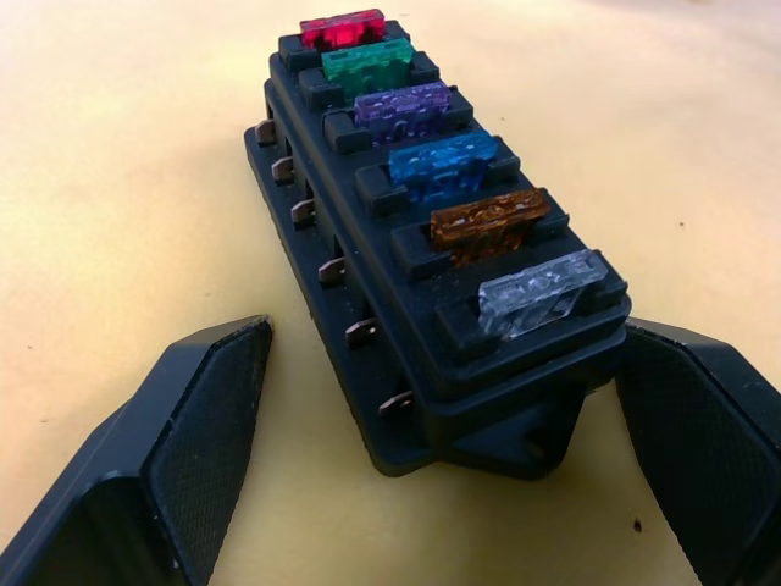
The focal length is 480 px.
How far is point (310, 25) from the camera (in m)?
0.11
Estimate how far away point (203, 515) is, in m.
0.07
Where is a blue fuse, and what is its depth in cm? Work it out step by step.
Pixel: (446, 167)
Endpoints: (439, 141), (452, 196)
Apparent span = sqrt((452 - 439)^2 + (196 - 141)^2) = 57 px
Actual span: about 1.1 cm
Depth = focal length * actual span / apparent span = 480 * 1.1 / 57 = 9.3 cm
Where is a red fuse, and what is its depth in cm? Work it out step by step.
Pixel: (343, 31)
Endpoints: (301, 38), (384, 24)
Apparent span = sqrt((384 - 301)^2 + (38 - 24)^2) = 84 px
Actual span: about 2.1 cm
Depth = focal length * actual span / apparent span = 480 * 2.1 / 84 = 12.0 cm
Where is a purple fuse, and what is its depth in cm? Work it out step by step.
Pixel: (394, 115)
Endpoints: (355, 122), (447, 105)
Apparent span = sqrt((447 - 355)^2 + (122 - 105)^2) = 94 px
Actual span: about 2.0 cm
Depth = focal length * actual span / apparent span = 480 * 2.0 / 94 = 10.2 cm
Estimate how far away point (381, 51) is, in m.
0.11
